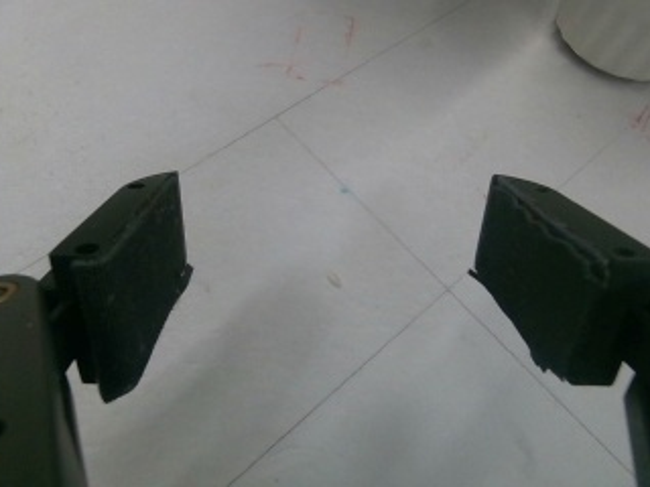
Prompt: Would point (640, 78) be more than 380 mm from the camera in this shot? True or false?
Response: false

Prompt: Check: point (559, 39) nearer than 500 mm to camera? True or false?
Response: true

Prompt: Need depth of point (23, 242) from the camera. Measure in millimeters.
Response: about 142 mm

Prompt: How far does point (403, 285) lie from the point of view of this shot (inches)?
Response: about 5.8 in

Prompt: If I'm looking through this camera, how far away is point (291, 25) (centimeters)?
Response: about 19.8 cm

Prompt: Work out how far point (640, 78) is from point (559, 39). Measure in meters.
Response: about 0.039 m

